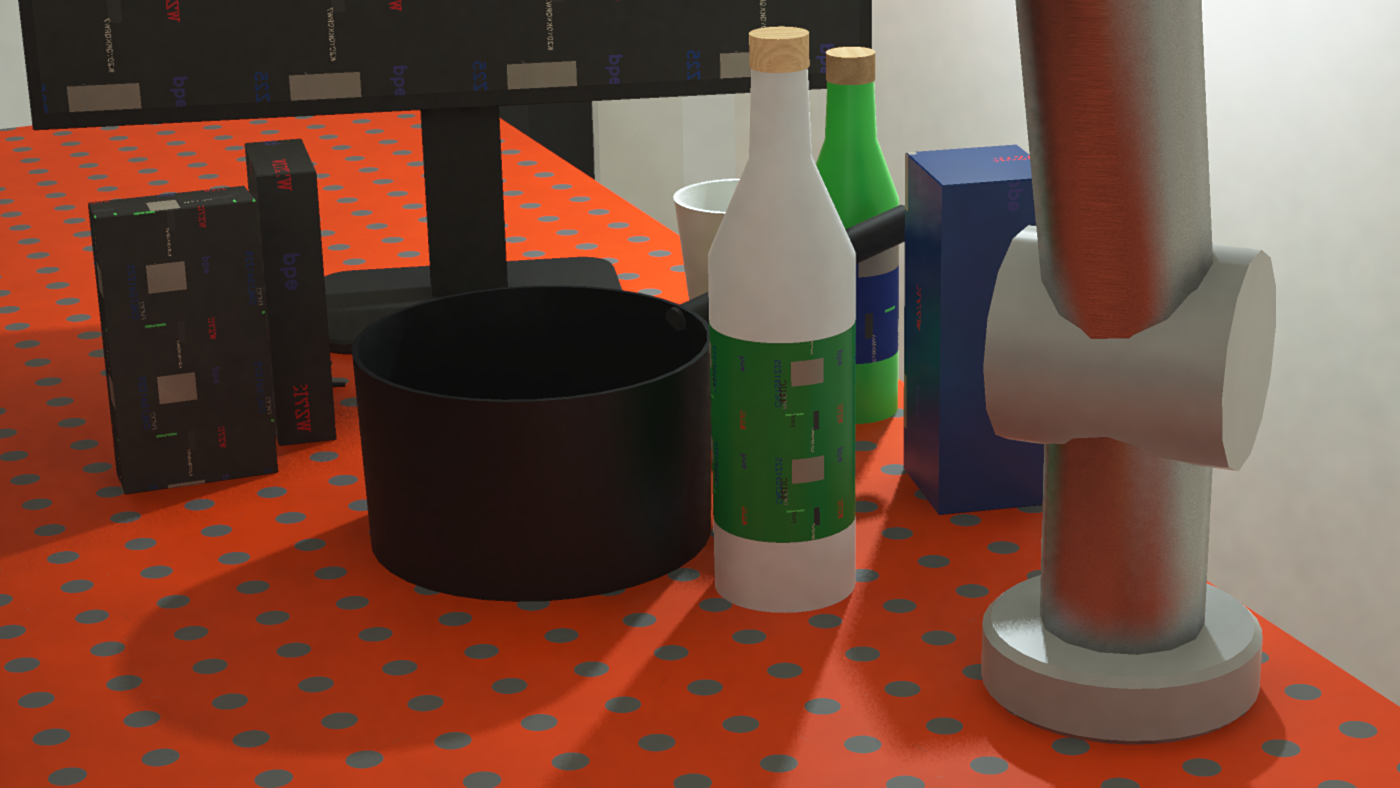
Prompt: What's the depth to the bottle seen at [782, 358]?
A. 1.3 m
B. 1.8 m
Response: A. 1.3 m

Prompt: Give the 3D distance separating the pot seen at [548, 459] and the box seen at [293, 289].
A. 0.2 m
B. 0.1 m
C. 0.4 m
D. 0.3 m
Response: D. 0.3 m

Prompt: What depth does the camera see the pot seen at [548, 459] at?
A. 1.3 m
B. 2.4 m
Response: A. 1.3 m

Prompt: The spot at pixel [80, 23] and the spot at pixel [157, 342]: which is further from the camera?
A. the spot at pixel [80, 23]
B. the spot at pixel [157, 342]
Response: A. the spot at pixel [80, 23]

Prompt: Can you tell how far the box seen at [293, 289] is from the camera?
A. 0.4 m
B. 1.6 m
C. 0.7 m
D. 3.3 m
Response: B. 1.6 m

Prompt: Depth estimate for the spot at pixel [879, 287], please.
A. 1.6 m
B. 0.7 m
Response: A. 1.6 m

